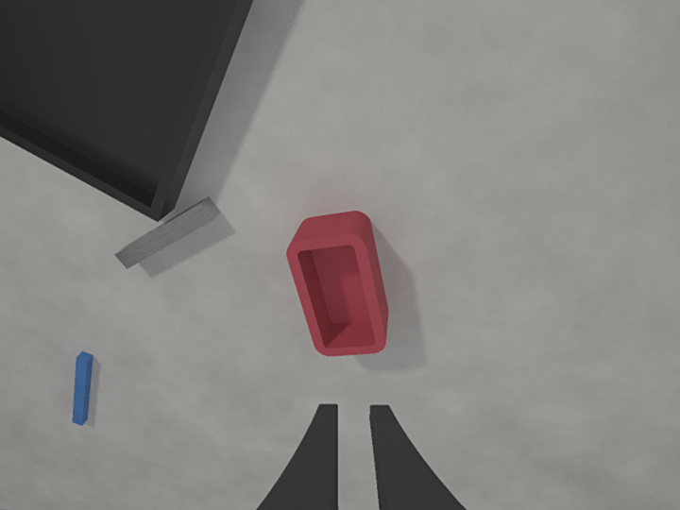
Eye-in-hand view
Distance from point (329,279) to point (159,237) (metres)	0.123
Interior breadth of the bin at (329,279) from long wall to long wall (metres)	0.036
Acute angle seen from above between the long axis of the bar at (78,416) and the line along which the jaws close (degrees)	71
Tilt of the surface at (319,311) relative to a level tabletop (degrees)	90
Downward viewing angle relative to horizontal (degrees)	60
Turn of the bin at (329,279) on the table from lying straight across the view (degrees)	78
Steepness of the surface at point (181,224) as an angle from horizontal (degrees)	0
